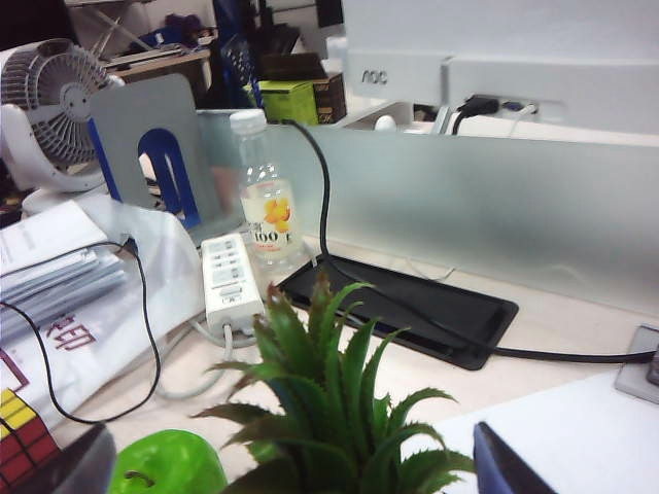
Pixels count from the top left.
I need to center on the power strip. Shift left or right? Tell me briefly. It's left for the power strip.
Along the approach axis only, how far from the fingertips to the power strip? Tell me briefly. About 32.8 centimetres, forward only.
